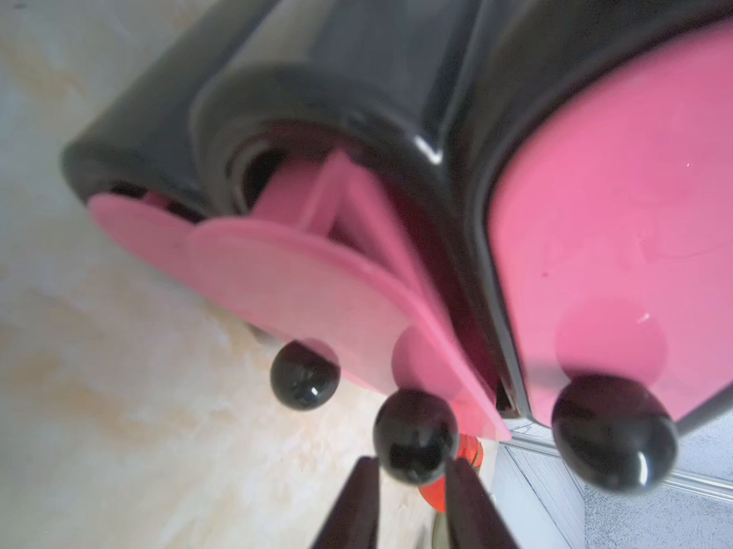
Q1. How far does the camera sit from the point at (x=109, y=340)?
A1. roughly 11.6 cm

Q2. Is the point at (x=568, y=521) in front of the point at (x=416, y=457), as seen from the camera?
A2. no

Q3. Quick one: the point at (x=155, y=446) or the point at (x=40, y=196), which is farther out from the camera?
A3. the point at (x=155, y=446)

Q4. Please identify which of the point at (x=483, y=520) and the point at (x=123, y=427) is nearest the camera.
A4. the point at (x=483, y=520)

